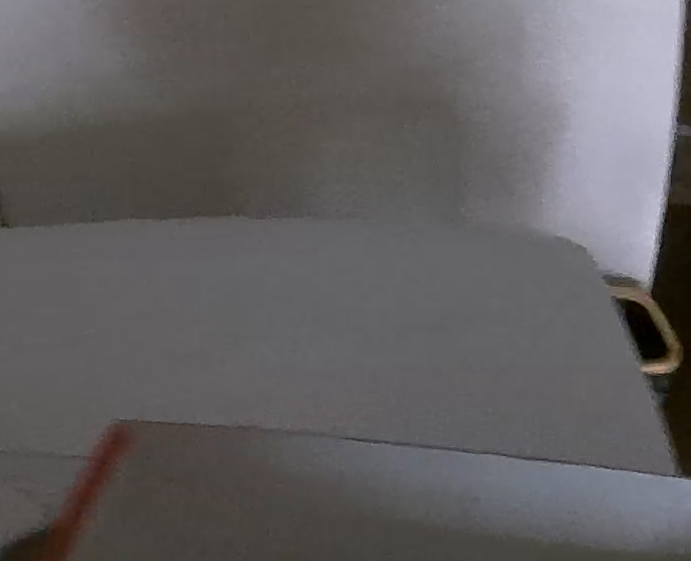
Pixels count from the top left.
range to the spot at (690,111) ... 267.2 cm.
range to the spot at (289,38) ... 121.2 cm.
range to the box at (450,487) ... 28.0 cm.
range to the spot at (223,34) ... 121.4 cm.
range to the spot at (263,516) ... 30.9 cm.
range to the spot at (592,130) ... 124.8 cm.
